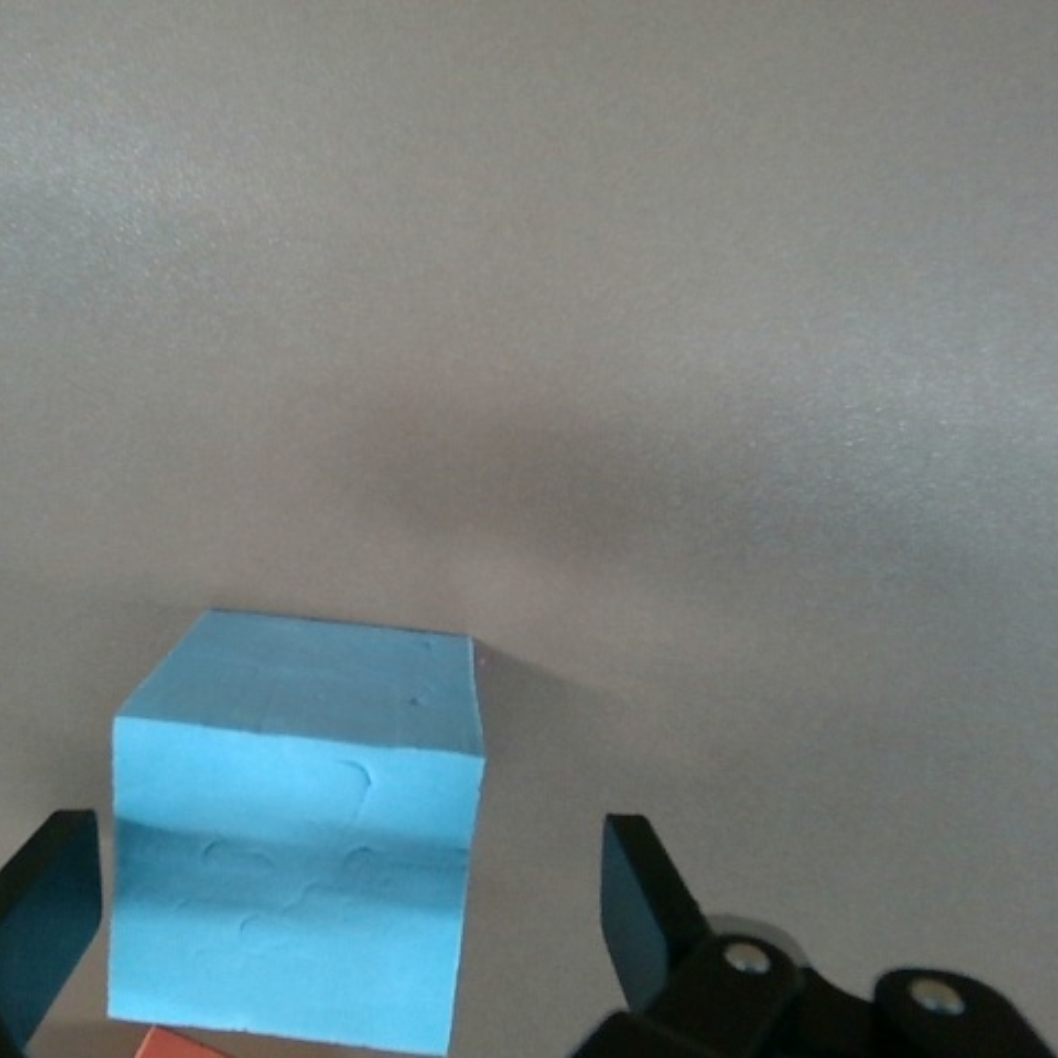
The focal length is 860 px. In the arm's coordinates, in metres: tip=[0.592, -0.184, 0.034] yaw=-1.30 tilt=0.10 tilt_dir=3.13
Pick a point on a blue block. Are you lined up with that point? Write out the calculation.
Blue block: pixel (300, 759)
Where the gripper would land: (350, 861)
Offset right in the image ≈ -0.006 m
Offset up in the image ≈ 0.031 m
Image right, in the arm's axes = (cos(yaw), sin(yaw)) = (cos(-1.30), sin(-1.30)) = (0.267, -0.964)
Image up, in the arm's axes = (-sin(yaw), cos(yaw)) = (0.964, 0.267)
Move = offset right × image right + offset up × image up = -0.006 × (0.267, -0.964) + 0.031 × (0.964, 0.267) = (0.028, 0.014) m
Target = tip + move = (0.592, -0.184) + (0.028, 0.014) = (0.620, -0.170) m
Length of the move = √(0.028² + 0.014²) = 0.031 m
Lined up (within 0.02 m)? 0.031 ≥ 0.02, so no
